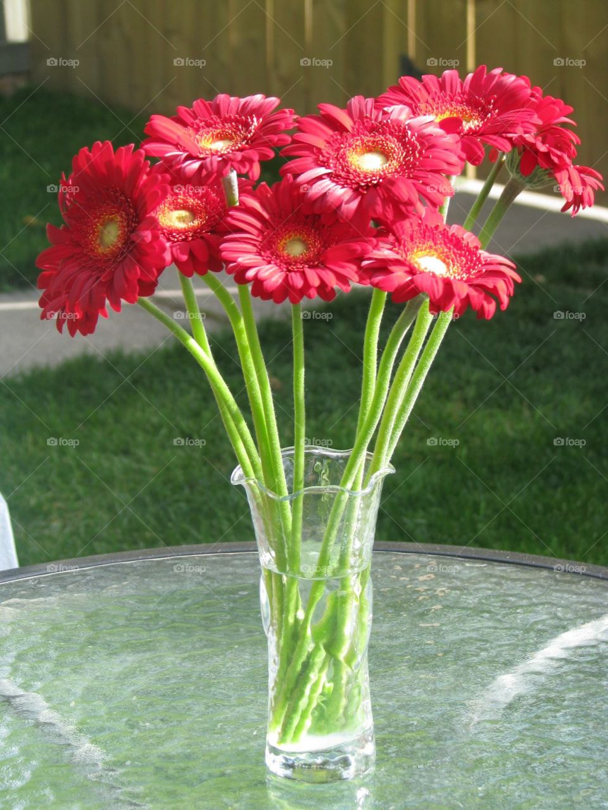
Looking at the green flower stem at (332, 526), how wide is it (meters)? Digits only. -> 0.006
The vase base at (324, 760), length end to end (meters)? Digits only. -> 0.064
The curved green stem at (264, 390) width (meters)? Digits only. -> 0.007
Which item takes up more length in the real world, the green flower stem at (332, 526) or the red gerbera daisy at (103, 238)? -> green flower stem
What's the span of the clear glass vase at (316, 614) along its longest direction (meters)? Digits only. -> 0.195
